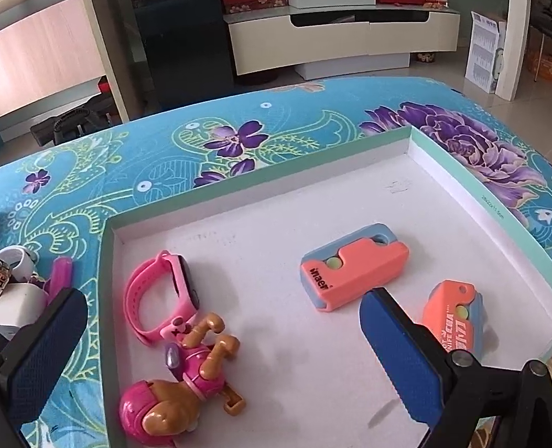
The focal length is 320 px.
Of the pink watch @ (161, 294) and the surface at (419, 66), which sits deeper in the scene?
surface at (419, 66)
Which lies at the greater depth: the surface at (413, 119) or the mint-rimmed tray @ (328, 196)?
surface at (413, 119)
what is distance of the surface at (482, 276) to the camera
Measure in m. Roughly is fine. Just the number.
0.20
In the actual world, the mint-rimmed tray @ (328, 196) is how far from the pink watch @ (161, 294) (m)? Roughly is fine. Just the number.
0.16
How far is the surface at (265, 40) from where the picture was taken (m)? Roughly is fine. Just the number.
1.15
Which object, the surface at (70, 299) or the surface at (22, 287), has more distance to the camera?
surface at (22, 287)
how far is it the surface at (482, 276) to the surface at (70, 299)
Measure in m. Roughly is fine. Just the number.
0.25
